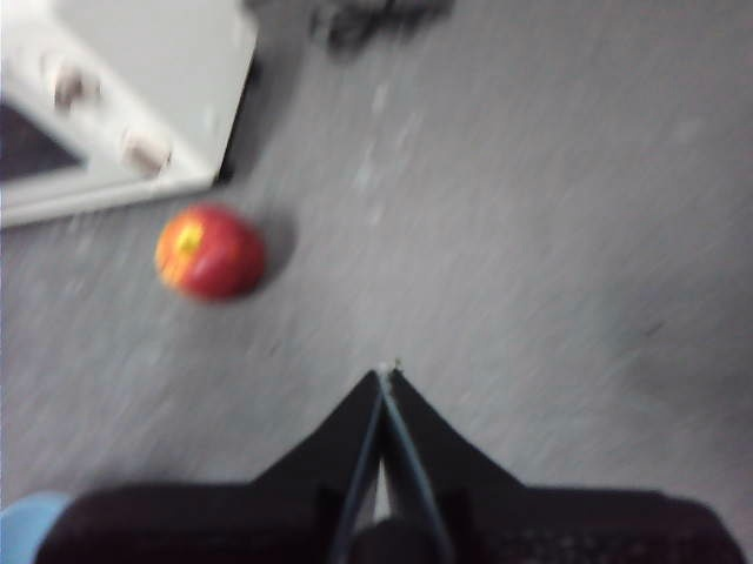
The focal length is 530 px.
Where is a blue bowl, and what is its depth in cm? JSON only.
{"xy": [27, 524], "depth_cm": 33.5}
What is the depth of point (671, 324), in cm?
30.4
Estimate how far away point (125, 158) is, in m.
0.426
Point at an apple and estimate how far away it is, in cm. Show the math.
Location: (210, 253)
Edges: (198, 299), (225, 207)
Span in the image = sqrt((225 - 198)^2 + (299 - 207)^2) = 96 px
True span: about 7.1 cm
Distance = focal length * true span / span in the image = 530 * 7.1 / 96 = 39.2 cm
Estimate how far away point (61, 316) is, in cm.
48.4
